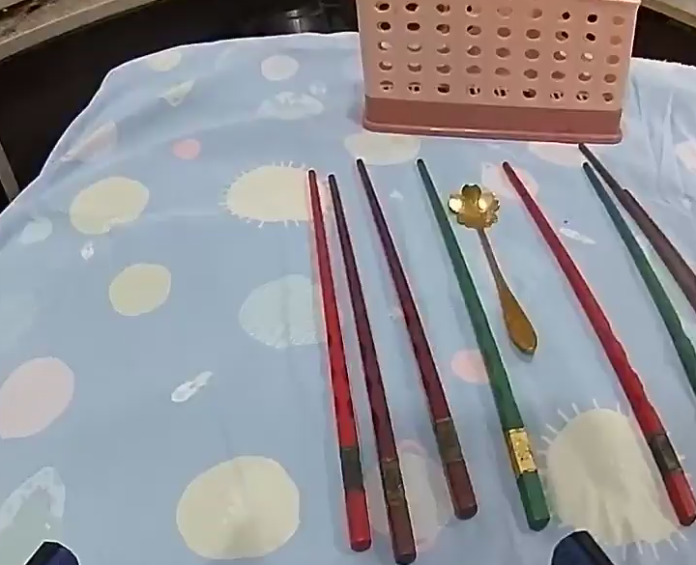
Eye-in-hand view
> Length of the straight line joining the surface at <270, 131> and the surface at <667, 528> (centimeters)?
34.3 centimeters
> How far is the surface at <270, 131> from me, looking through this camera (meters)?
0.408 meters
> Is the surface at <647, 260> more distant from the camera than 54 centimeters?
no
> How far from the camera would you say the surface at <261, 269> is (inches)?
11.8 inches
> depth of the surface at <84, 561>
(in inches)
7.2 inches
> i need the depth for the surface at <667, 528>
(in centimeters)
18.5 centimeters
